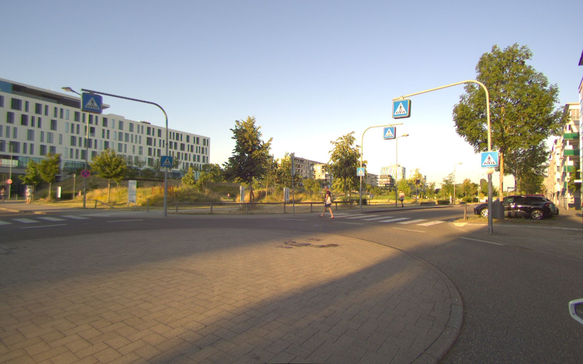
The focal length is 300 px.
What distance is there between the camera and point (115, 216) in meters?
15.1

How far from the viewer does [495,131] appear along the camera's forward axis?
15408mm

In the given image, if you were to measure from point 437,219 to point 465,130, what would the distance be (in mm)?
4879

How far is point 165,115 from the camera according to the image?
16.9 meters

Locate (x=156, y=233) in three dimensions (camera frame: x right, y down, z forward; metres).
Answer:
(-4.39, 1.51, 9.56)

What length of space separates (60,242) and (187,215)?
7733mm

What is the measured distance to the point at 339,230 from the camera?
10.6m

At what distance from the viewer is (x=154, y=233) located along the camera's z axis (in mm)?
9459

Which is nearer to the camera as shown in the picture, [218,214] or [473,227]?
[473,227]

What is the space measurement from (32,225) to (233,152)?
12248 mm

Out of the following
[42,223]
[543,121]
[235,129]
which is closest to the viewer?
[42,223]

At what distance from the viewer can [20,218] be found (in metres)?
14.2

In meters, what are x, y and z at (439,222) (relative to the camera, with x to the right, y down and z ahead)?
(7.15, 1.81, 14.65)

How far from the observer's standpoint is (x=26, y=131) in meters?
76.6

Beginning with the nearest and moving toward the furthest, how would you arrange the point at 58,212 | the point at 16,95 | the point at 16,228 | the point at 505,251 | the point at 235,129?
the point at 505,251 < the point at 16,228 < the point at 58,212 < the point at 235,129 < the point at 16,95

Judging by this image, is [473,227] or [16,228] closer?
[16,228]

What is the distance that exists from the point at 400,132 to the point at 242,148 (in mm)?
17900

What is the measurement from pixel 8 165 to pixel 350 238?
3362 inches

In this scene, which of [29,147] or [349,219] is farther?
[29,147]

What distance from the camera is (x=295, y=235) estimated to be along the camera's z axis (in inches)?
357

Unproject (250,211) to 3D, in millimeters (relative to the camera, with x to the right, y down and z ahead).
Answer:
(-2687, 1677, 18774)

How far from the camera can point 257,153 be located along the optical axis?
21484mm

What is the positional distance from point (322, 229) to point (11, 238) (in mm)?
9156
